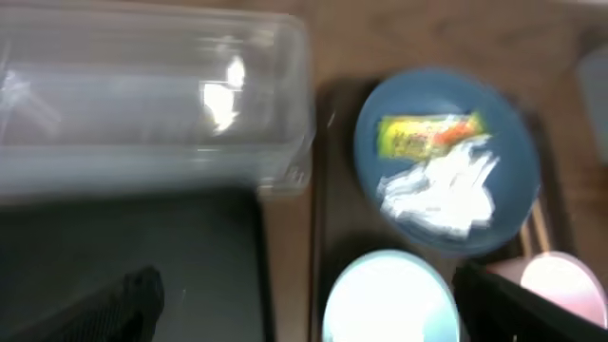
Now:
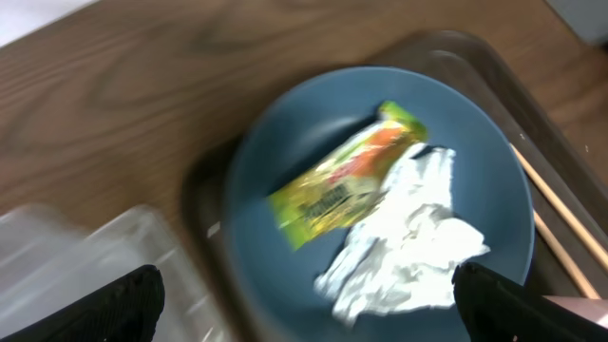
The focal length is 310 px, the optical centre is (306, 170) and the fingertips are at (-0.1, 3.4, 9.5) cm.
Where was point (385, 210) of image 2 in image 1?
[443, 164]
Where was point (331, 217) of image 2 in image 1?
[409, 151]
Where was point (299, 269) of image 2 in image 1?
[377, 169]
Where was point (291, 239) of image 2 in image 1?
[380, 151]
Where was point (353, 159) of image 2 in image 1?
[440, 127]
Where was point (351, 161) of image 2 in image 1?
[437, 127]
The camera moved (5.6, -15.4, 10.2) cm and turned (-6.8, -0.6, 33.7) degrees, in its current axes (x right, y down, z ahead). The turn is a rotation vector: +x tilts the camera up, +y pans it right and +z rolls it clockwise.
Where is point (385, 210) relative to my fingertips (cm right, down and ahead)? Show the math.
In image 1: (443, 164)
Lens distortion: small
With the camera's turn undone = (443, 164) rotated by (6.8, 0.6, -33.7) degrees = (412, 50)
Parallax in y = 50 - 210 = -160 px
Pixels from centre = 50 - 170 = -120 px
Depth = (focal length * move down - pixels from centre * move ahead) / parallax = (310 * (-15.4) - (-120) * 10.2) / (-160) = (-4774 - (-1224)) / (-160) = -3550 / (-160) = 22.2 cm
Right of the camera = (x - centre x) * depth / focal length = (385 - 306) * 22.2 / 310 = 5.7 cm
Down from the camera = (y - centre y) * depth / focal length = (210 - 170) * 22.2 / 310 = 2.9 cm
From the fingertips = (right, down, depth) - fingertips = (5.7, 2.9, 22.2) - (-0.1, 3.4, 9.5) = (5.8, -0.5, 12.7) cm
Between the fingers? no
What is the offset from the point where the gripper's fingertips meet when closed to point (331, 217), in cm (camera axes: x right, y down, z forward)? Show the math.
In image 1: (409, 151)
Lens distortion: small
With the camera's turn undone = (409, 151) rotated by (6.8, 0.6, -33.7) degrees = (376, 59)
Parallax in y = 59 - 217 = -158 px
Pixels from centre = 59 - 170 = -111 px
Depth = (focal length * move down - pixels from centre * move ahead) / parallax = (310 * (-15.4) - (-111) * 10.2) / (-158) = (-4774 - (-1132.2)) / (-158) = -3641.8 / (-158) = 23.0 cm
Right of the camera = (x - centre x) * depth / focal length = (331 - 306) * 23.0 / 310 = 1.9 cm
Down from the camera = (y - centre y) * depth / focal length = (217 - 170) * 23.0 / 310 = 3.5 cm
From the fingertips = (right, down, depth) - fingertips = (1.9, 3.5, 23.0) - (-0.1, 3.4, 9.5) = (2.0, 0.1, 13.5) cm
Between the fingers? no
